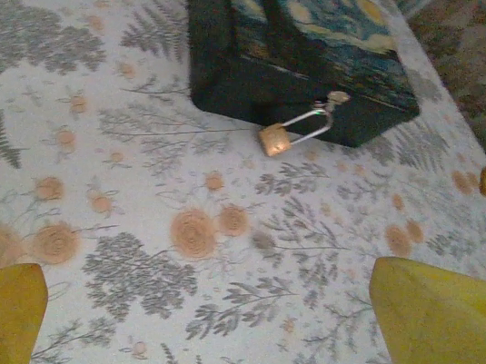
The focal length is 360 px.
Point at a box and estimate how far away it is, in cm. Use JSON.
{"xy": [299, 30], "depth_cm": 34.3}
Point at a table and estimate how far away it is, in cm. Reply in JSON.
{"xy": [135, 195], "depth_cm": 28.3}
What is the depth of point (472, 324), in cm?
6.1
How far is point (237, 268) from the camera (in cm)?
29.6
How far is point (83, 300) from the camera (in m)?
0.23
